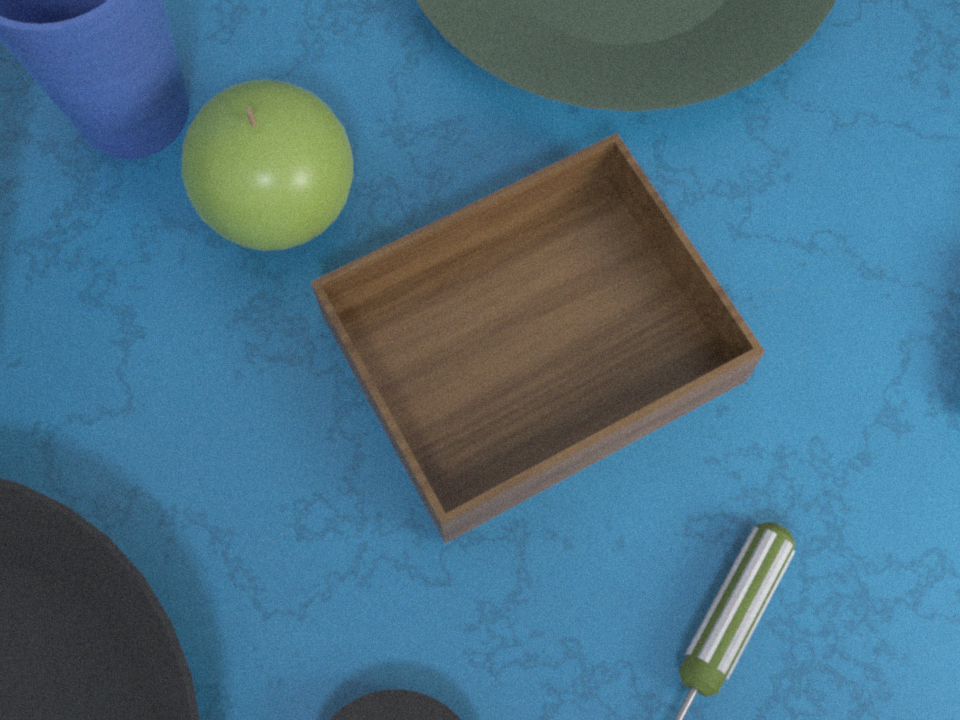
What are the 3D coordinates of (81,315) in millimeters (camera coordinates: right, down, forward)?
(-178, -20, 517)

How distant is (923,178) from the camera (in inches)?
21.22

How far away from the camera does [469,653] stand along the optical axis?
465 millimetres

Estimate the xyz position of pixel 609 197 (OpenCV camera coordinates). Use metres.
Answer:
(0.059, -0.075, 0.533)

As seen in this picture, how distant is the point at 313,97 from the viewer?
0.493 meters

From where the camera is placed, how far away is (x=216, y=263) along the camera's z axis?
0.526m

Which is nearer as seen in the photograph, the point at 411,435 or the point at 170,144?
the point at 411,435

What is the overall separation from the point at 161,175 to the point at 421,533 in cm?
21.0

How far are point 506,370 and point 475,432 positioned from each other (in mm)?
31

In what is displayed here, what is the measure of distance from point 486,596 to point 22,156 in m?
0.299

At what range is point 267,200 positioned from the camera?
474mm

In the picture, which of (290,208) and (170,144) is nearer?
(290,208)

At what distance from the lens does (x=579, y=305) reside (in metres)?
0.514

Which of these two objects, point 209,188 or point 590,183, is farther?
point 590,183

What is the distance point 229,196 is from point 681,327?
0.201 m

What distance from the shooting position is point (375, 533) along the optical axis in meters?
0.482

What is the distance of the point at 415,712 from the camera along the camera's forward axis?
439 millimetres
